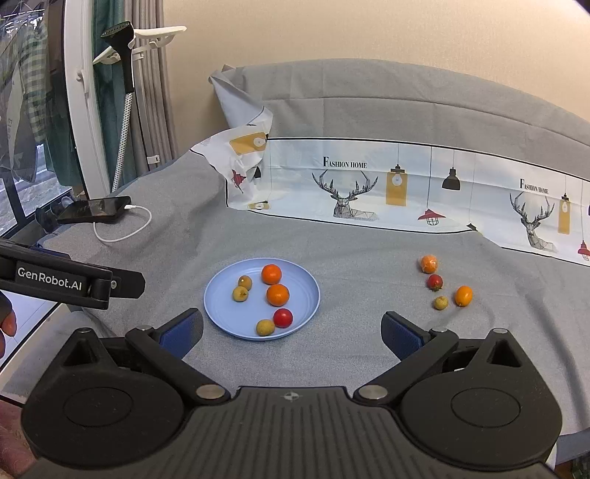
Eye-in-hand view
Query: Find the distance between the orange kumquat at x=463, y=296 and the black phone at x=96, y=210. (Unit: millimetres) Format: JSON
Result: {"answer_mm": 696}
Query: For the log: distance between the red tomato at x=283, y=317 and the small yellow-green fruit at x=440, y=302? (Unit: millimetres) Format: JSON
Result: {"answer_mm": 280}
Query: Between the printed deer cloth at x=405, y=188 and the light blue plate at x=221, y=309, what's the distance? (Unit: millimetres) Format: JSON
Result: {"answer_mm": 599}
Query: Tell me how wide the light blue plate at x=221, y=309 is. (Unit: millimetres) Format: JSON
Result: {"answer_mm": 198}
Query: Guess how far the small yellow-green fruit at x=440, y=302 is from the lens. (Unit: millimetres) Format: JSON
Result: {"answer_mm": 436}
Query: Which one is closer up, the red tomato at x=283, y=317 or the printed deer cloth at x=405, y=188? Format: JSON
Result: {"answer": "red tomato"}
